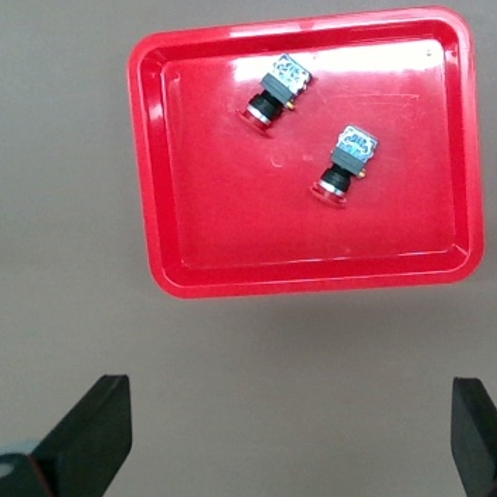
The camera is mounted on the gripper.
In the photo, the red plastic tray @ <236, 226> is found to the left of the gripper.
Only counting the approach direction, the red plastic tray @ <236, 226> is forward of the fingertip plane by 403 mm.
